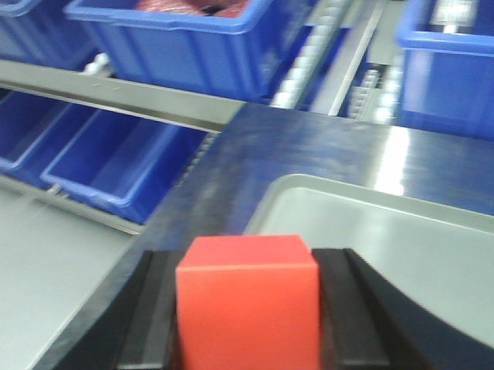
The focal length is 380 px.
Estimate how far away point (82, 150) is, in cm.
124.0
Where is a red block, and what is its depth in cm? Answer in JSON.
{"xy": [247, 301], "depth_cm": 9.3}
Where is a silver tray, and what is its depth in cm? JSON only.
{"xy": [401, 247], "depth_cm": 36.5}
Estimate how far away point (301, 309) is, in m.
0.095
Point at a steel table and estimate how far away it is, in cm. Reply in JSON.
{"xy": [255, 154], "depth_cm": 49.2}
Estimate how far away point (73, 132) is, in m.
1.373
